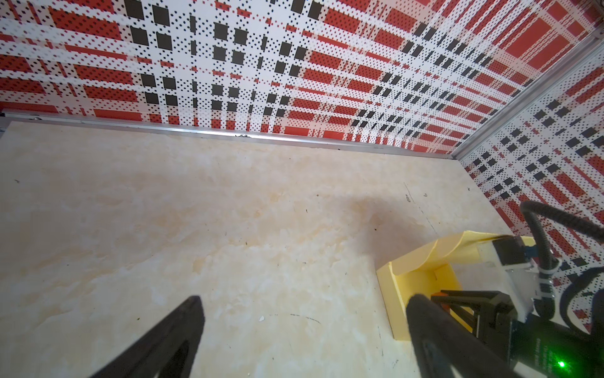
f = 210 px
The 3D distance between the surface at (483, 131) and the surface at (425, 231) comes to 0.520 m.
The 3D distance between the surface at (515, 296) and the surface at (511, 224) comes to 0.605 m.
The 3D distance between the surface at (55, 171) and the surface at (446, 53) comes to 0.753 m.
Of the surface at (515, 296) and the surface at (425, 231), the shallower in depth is the surface at (515, 296).
